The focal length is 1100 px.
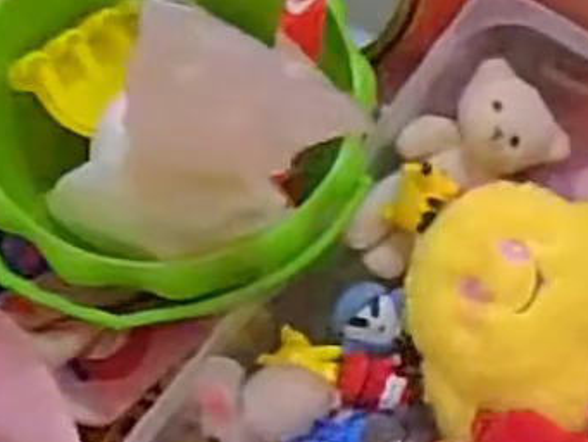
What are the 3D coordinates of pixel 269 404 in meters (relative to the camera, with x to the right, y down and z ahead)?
(-0.009, 0.074, 0.445)

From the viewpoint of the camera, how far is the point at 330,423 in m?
0.44

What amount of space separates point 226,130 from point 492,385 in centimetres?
14.7

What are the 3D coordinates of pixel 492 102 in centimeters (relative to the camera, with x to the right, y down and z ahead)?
(8.6, -5.1, 47.1)

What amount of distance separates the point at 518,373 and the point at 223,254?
0.12m

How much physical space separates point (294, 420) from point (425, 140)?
131 millimetres

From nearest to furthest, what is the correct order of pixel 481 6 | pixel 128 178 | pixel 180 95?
1. pixel 180 95
2. pixel 128 178
3. pixel 481 6

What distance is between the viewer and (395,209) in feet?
1.53

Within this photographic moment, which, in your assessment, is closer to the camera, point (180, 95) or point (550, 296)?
point (180, 95)

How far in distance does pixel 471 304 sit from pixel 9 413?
19.1cm

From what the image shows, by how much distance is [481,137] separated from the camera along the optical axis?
0.46m

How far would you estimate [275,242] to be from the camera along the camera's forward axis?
426 mm

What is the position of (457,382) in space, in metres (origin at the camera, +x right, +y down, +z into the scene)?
(0.065, 0.064, 0.433)

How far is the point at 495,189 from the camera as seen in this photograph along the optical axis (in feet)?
1.46

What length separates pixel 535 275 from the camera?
423 millimetres

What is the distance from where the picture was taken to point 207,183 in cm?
40.8

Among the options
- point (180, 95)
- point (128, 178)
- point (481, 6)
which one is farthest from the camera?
point (481, 6)

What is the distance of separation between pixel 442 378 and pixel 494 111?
0.12 metres

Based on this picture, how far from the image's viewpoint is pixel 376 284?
47.6 cm

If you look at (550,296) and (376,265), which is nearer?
(550,296)

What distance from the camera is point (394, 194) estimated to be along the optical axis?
470 mm

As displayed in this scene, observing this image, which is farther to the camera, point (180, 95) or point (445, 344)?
point (445, 344)
